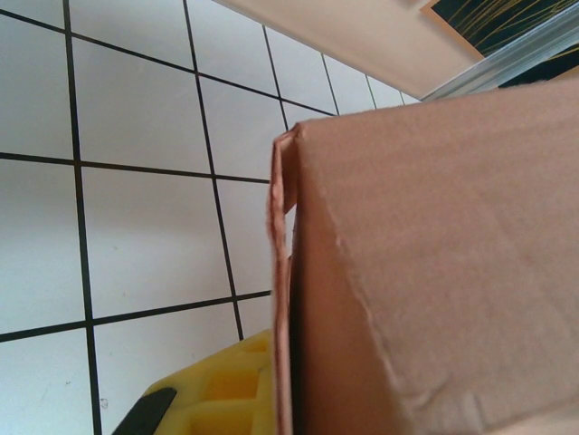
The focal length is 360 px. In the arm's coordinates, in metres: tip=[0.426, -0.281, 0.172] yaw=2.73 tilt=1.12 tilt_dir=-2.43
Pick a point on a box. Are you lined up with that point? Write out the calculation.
Box: pixel (427, 287)
Going straight down, the gripper lands at: (103, 377)
Error right in the image ≈ -0.018 m, after correcting for the viewing angle (in raw pixels, the point is right of the landing spot)
Error up in the image ≈ 0.003 m
Image right, in the arm's axes = (cos(yaw), sin(yaw)) = (cos(2.73), sin(2.73)) = (-0.916, 0.400)
Image up, in the arm's axes = (-sin(yaw), cos(yaw)) = (-0.400, -0.916)
Move = error right · image right + error up · image up = -0.018 · (-0.916, 0.400) + 0.003 · (-0.400, -0.916) = (0.015, -0.010) m
New position = tip + move = (0.426, -0.281) + (0.015, -0.010) = (0.441, -0.291) m
Length of the move = √(0.015² + (-0.010)²) = 0.018 m
Lined up (within 0.02 m)? 0.018 < 0.02, so yes
